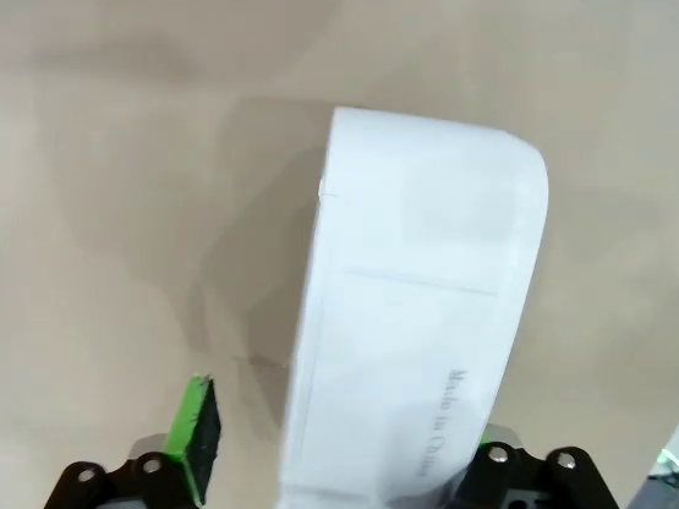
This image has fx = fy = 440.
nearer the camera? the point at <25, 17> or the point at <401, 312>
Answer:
The nearer one is the point at <401, 312>.
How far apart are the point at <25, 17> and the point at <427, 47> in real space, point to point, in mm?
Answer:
About 155 millimetres apart.
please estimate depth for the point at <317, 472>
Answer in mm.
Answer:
The camera is 105 millimetres from the point at <317, 472>.
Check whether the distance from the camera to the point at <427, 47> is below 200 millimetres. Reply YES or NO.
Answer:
YES.
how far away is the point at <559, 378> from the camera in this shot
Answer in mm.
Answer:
Estimated at 191 millimetres.
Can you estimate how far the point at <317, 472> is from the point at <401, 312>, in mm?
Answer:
Around 48 millimetres.
